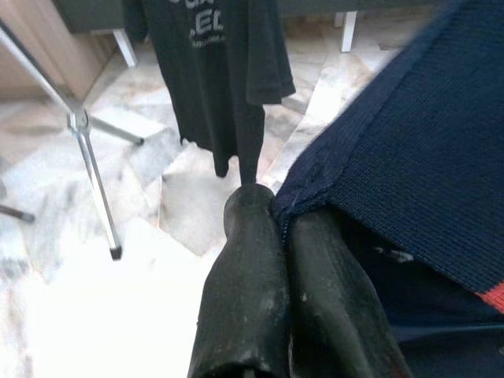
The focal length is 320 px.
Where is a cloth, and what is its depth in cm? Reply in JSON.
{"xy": [408, 161], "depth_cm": 7.4}
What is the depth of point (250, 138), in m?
0.649
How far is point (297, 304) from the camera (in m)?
0.060
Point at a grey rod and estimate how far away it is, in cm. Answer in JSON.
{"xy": [83, 137], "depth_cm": 75.5}
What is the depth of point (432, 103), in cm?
7.8
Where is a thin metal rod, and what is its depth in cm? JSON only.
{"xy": [27, 216], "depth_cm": 92.3}
